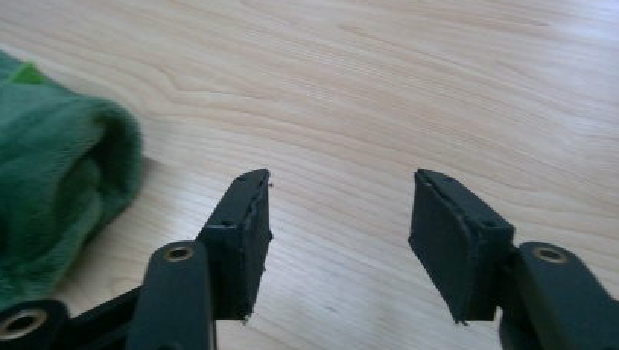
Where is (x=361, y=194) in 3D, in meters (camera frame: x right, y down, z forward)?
(0.026, 0.010, 0.167)

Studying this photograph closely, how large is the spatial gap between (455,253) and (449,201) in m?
0.013

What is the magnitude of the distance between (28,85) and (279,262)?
13.5 centimetres

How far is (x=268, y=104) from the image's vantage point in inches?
8.16

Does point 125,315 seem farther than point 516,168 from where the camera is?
No

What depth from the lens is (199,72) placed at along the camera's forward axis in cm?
22.9

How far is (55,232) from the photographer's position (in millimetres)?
133

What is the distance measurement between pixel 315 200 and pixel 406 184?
47 millimetres

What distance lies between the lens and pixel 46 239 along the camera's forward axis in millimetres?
130

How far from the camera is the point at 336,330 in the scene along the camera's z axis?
133 mm

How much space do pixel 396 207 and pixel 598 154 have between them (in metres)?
0.115

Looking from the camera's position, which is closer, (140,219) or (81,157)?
(81,157)

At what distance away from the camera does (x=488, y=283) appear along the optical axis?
0.072 m

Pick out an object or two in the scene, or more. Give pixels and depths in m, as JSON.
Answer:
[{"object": "cloth", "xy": [52, 174], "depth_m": 0.128}]

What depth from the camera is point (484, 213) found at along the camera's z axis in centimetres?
7.4

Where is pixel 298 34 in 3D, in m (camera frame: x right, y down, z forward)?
(-0.008, -0.106, 0.247)

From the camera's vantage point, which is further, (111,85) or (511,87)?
(111,85)

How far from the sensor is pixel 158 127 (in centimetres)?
20.1
